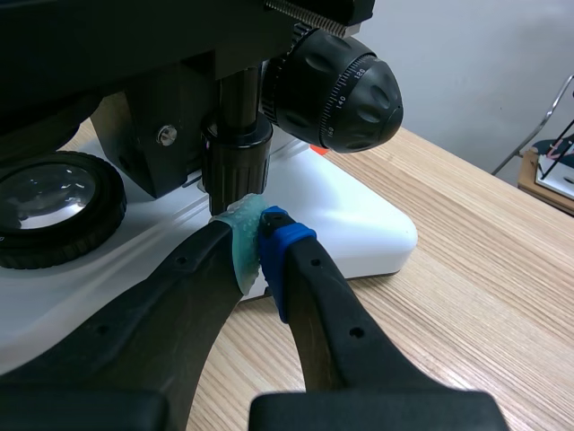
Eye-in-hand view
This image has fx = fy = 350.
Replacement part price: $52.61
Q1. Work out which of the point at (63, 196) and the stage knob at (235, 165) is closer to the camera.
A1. The stage knob at (235, 165)

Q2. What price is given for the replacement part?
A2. $52.61

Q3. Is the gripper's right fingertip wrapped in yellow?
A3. No, the right fingertip is wrapped in blue.

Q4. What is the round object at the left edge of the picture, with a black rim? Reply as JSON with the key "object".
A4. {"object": "glass lens"}

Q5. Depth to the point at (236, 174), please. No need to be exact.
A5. Roughly 13 cm

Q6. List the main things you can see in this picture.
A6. Microscope, gripper fingers, wooden surface, grey wall

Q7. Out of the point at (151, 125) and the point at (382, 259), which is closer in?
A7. The point at (151, 125)

